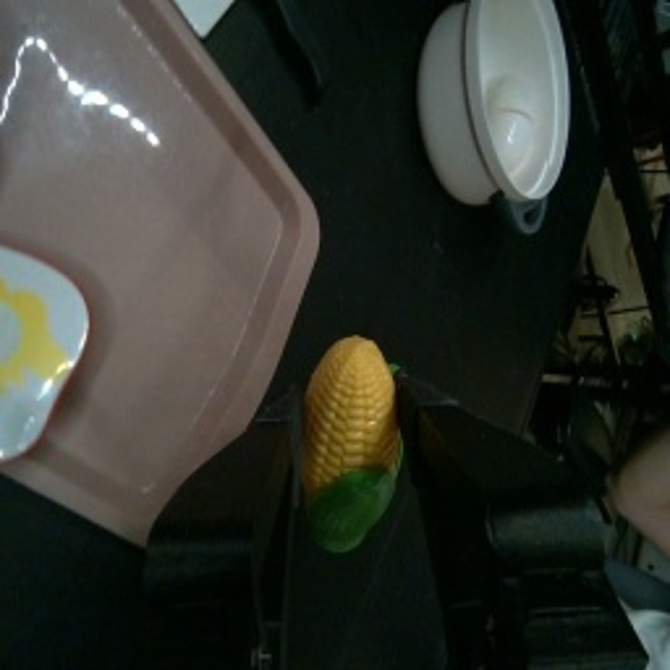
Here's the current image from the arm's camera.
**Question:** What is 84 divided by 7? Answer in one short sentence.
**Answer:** 84 divided by 7 is 12.

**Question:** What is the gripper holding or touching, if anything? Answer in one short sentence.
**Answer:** The gripper is holding a toy ear of corn with green leaves.

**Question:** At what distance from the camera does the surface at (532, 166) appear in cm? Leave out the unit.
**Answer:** 30.9

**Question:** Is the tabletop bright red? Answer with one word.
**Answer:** No

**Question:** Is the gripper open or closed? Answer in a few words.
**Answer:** Closed around an object.

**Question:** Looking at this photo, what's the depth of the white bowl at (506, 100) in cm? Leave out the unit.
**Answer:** 31.7

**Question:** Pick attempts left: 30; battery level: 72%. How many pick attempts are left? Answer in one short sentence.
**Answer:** There are 30 pick attempts left.

